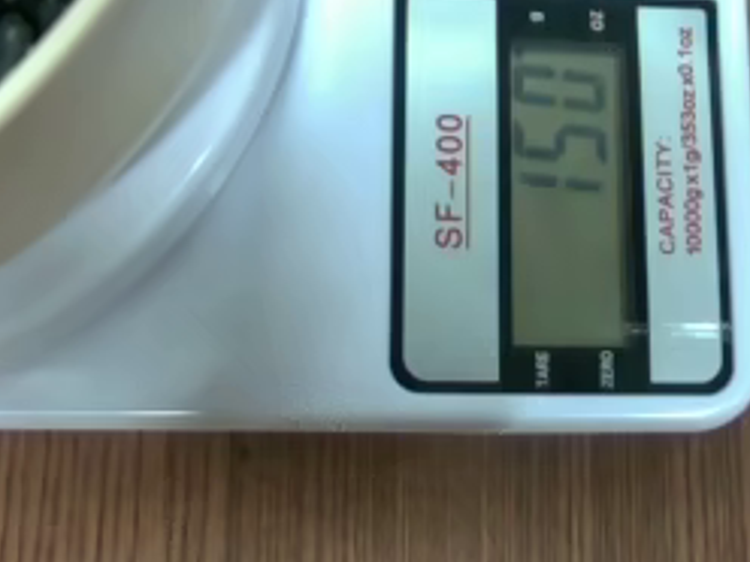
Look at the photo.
Operator: distance from camera to the white bowl?
A) 8.4cm
B) 17.2cm
Robot: A
Operator: how long the display in real life
A) 9.3cm
B) 2.7cm
C) 17.2cm
D) 5.0cm
Robot: D
Operator: Confirm or deny: the display is wider than 5cm.
A) Yes
B) No
Robot: B
Operator: Depth estimate for the display, please.
A) 28.6cm
B) 49.8cm
C) 16.4cm
D) 86.6cm
Robot: C
Operator: Tell me how far into the scene the scale sits, measured from the camera.
A) 8.1cm
B) 15.6cm
Robot: B
